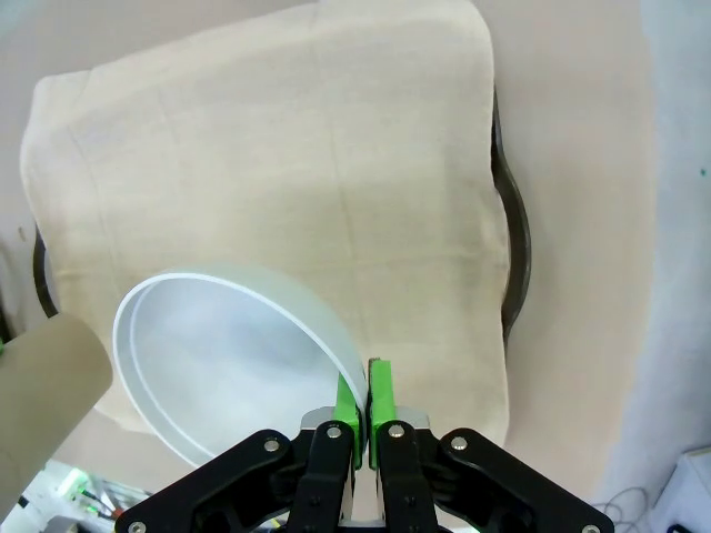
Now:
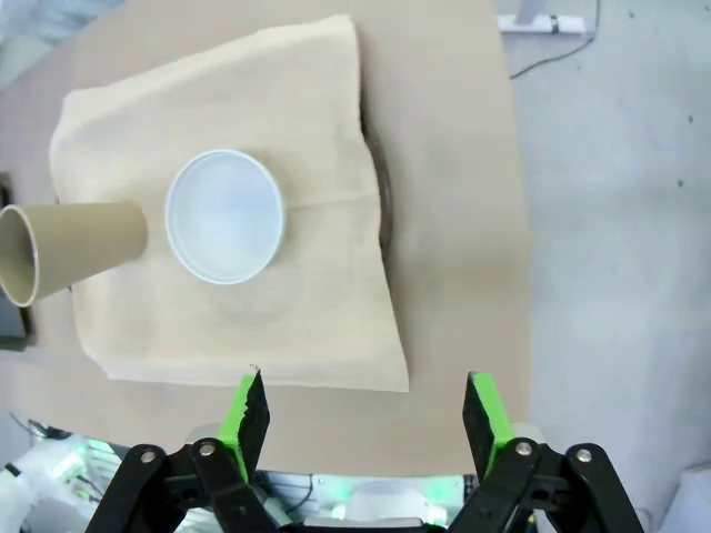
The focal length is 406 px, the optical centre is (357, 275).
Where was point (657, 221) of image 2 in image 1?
[678, 210]
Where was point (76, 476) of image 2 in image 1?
[81, 492]
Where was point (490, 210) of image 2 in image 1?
[621, 275]
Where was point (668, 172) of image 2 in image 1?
[692, 162]
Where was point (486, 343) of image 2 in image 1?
[586, 412]
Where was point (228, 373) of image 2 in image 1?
hidden
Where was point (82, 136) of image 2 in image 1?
[63, 142]
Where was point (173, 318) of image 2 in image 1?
hidden
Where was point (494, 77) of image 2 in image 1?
[645, 112]
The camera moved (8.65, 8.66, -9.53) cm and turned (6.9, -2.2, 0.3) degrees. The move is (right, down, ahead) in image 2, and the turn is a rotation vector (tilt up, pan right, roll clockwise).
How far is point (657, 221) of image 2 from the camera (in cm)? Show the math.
Match in image 1: (678, 210)
Lens distortion: too large to triangulate
Depth by eye ≈ 109.6 cm
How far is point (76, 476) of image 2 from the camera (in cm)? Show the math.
Match in image 1: (81, 492)
Lens distortion: too large to triangulate
Depth by eye ≈ 71.2 cm
